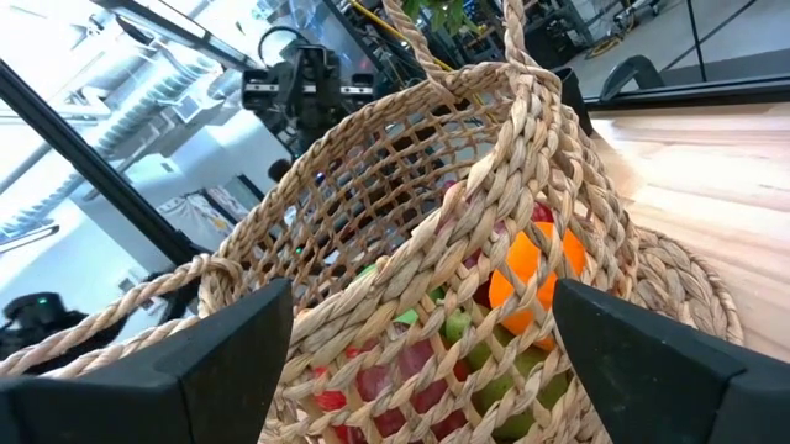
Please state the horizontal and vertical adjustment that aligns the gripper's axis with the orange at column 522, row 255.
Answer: right: 51 mm; down: 23 mm
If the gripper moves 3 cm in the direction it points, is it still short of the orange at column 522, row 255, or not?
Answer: yes
